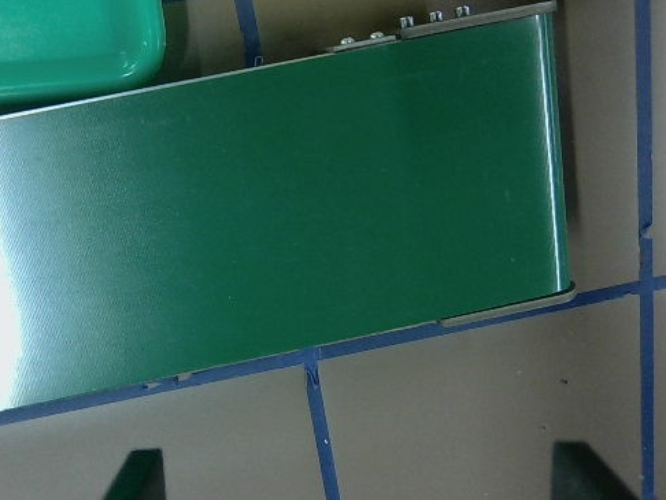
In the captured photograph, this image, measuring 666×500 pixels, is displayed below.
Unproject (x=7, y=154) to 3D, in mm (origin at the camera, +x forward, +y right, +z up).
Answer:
(297, -155, 46)

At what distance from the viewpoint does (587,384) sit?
0.465 m

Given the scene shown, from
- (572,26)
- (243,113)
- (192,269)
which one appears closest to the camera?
(243,113)

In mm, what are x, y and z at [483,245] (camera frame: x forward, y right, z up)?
(342, 80, 2)

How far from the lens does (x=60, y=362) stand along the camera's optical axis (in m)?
0.331

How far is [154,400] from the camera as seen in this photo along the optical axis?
422 mm

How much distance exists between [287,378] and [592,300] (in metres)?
0.215

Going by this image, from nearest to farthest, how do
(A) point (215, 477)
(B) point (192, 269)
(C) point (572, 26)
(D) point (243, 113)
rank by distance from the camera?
1. (D) point (243, 113)
2. (B) point (192, 269)
3. (C) point (572, 26)
4. (A) point (215, 477)

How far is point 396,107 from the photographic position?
0.314 meters

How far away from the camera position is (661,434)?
1.603ft

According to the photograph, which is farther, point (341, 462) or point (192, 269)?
point (341, 462)

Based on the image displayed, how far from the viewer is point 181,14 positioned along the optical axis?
352 millimetres

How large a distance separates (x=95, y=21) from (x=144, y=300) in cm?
15.8

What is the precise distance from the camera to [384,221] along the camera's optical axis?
13.05 inches

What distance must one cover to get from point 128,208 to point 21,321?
82mm

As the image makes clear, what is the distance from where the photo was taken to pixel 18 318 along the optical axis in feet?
1.054

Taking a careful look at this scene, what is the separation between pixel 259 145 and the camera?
12.26 inches

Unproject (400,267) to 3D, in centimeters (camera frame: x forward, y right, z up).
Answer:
(34.0, 3.6, -0.9)

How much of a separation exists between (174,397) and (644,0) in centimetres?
38.6

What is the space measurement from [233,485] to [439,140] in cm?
28.4

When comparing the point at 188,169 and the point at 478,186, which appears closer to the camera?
the point at 188,169

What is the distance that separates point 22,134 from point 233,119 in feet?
0.327
